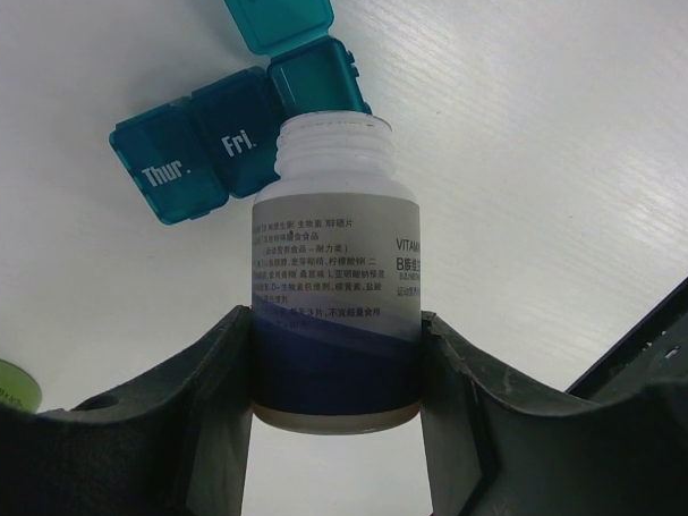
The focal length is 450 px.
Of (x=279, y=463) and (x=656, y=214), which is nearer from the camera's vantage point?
(x=656, y=214)

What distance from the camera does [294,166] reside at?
0.124 metres

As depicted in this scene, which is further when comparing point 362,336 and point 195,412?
point 362,336

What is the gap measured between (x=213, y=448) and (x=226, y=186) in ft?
0.322

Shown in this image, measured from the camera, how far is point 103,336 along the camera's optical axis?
0.222m

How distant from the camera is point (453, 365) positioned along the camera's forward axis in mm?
93

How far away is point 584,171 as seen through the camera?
19.4cm

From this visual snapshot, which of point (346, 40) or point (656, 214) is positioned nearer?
point (346, 40)

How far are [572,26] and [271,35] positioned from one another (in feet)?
0.366

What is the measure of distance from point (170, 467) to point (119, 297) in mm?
162

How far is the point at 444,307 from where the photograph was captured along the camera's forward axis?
228 mm

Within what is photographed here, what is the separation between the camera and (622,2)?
0.525 ft

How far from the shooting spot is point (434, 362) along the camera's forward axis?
0.111 metres

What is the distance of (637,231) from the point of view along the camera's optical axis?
0.213 metres

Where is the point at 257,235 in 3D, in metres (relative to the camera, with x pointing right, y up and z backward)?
(-0.024, 0.006, -0.125)

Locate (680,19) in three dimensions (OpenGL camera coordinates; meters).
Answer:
(0.126, 0.089, -0.164)

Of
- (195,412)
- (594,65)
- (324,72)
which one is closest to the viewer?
(195,412)

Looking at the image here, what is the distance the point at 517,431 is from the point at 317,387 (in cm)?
5.9

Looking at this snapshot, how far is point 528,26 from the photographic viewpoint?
162 millimetres

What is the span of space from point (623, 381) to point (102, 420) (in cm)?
30.0

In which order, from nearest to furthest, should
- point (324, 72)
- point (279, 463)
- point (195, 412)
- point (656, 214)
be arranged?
point (195, 412)
point (324, 72)
point (656, 214)
point (279, 463)

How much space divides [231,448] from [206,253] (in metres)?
0.113

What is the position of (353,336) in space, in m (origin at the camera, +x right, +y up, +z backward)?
(0.002, -0.019, -0.111)
